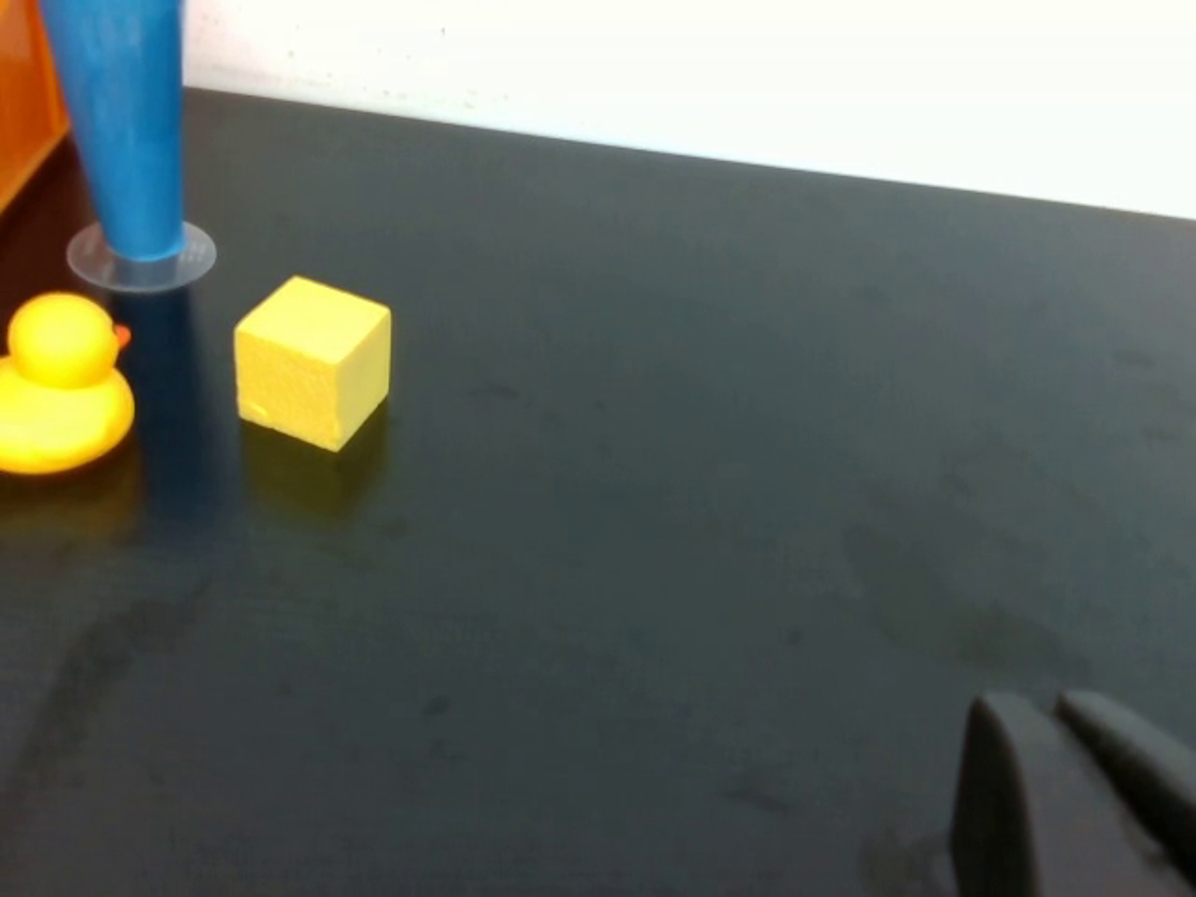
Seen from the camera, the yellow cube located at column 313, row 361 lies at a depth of 402 millimetres.
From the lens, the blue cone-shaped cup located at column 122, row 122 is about 440 millimetres away.
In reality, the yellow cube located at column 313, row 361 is 62 millimetres wide.
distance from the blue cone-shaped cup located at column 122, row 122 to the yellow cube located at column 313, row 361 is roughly 131 millimetres
